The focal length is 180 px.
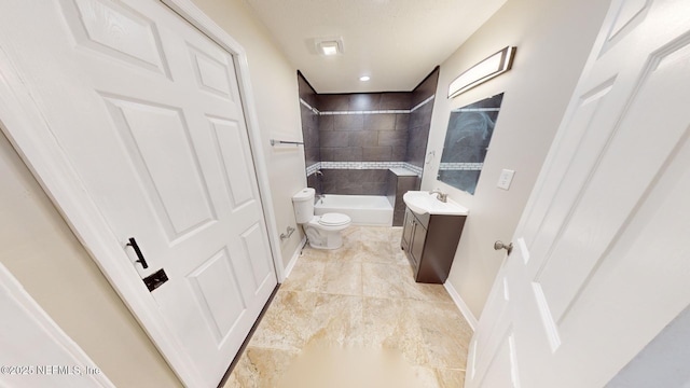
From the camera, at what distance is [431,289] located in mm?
1724

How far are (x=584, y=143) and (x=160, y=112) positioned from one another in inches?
58.6

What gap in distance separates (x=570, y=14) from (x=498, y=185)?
86cm

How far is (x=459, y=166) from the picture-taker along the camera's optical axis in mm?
1650

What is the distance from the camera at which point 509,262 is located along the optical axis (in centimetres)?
84

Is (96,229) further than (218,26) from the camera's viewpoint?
No

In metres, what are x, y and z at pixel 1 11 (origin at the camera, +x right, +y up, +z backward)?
(-0.83, 0.44, -0.43)

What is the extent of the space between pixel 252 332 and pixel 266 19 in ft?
7.80

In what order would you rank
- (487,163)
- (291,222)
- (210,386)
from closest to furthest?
(210,386)
(487,163)
(291,222)

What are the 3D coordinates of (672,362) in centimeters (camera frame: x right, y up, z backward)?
(44, -23, -24)

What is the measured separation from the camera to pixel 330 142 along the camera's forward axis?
317 centimetres

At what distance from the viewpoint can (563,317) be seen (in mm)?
431

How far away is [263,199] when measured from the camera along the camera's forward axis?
4.85ft

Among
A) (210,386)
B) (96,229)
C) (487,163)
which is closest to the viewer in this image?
(96,229)

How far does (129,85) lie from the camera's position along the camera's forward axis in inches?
25.9

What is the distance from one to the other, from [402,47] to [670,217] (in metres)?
2.05

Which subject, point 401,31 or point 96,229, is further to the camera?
point 401,31

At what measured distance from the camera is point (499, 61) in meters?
1.18

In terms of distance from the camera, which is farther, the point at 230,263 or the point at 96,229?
the point at 230,263

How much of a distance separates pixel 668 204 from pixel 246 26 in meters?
1.93

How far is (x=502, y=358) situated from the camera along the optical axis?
668 mm

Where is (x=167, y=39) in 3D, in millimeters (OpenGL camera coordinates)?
(-774, 675, -782)

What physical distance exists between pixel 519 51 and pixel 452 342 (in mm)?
1974
